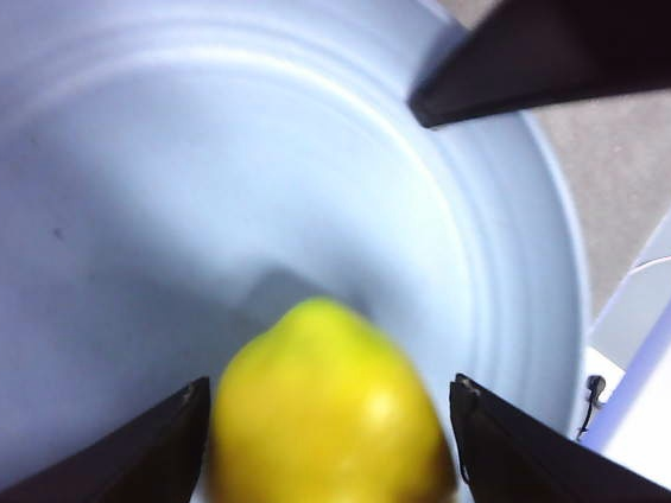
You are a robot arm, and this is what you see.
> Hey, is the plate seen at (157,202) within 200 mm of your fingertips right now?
yes
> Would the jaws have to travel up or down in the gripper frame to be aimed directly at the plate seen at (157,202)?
up
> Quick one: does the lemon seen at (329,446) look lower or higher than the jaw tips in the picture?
lower
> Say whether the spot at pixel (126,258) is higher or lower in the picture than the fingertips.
higher
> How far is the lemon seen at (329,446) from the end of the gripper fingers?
0.025 m
